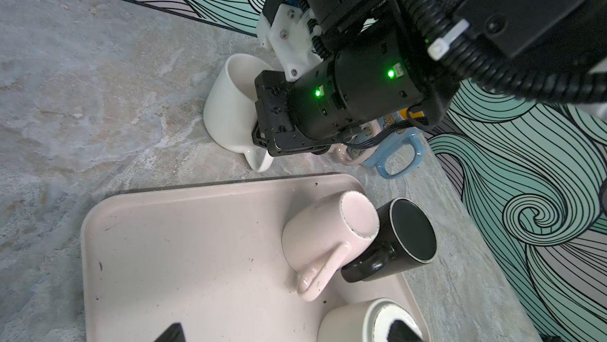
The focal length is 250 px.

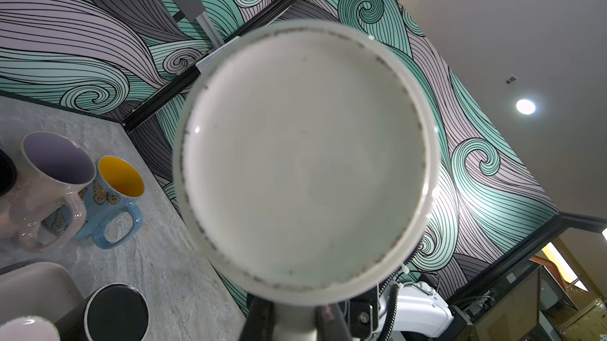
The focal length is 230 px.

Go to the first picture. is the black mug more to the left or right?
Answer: right
